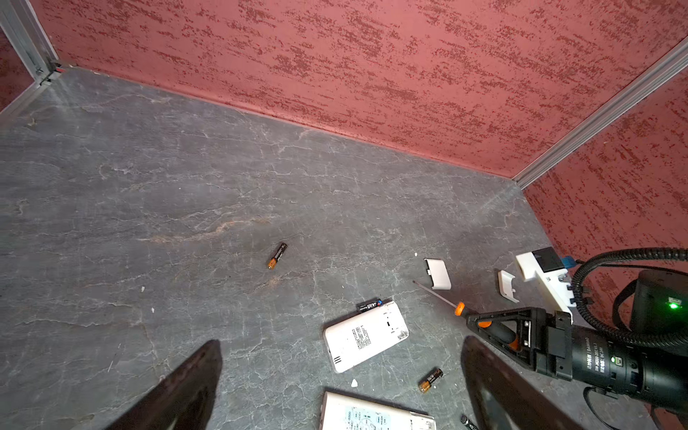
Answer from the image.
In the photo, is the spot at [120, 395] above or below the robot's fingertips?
below
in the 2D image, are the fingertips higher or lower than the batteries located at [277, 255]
lower
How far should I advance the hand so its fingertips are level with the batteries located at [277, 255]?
~24.2 cm
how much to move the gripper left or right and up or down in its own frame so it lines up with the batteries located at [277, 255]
left by 9.4 cm, then down by 13.1 cm
